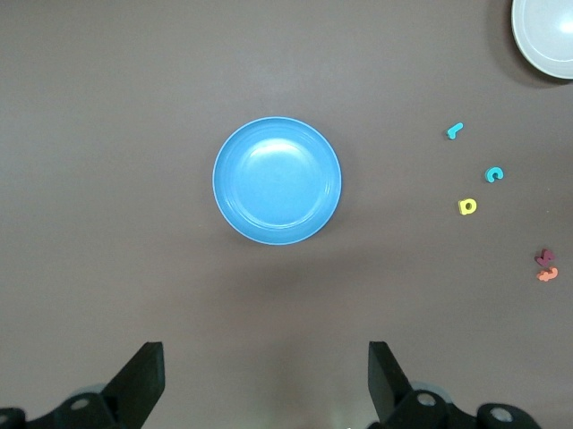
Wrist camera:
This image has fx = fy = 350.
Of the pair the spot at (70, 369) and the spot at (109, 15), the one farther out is the spot at (70, 369).
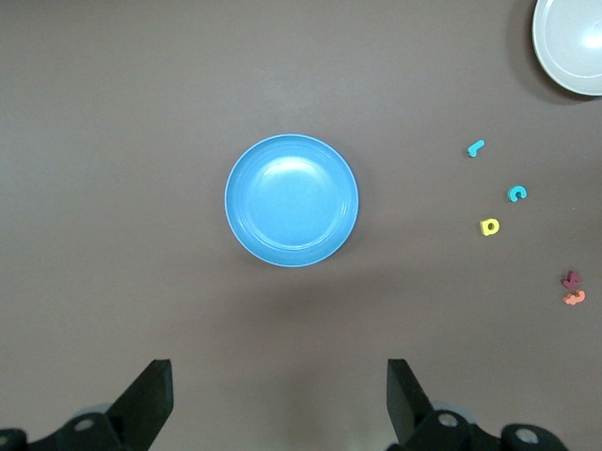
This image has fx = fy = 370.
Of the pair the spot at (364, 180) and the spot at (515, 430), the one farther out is the spot at (364, 180).
